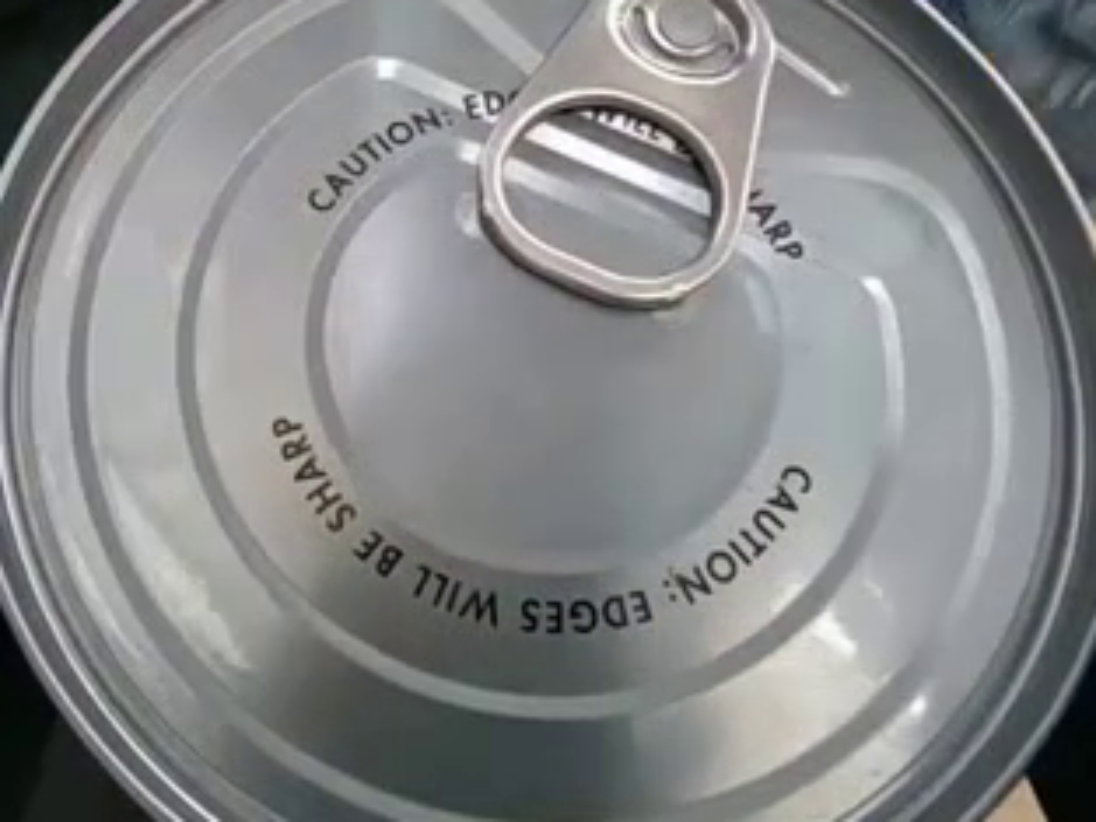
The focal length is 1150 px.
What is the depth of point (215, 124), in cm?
9.1
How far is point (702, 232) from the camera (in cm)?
8.8
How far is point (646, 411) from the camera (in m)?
0.083
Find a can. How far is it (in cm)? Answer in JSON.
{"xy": [548, 390], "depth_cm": 8.3}
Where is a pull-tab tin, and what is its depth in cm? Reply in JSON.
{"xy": [663, 57], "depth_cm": 9.5}
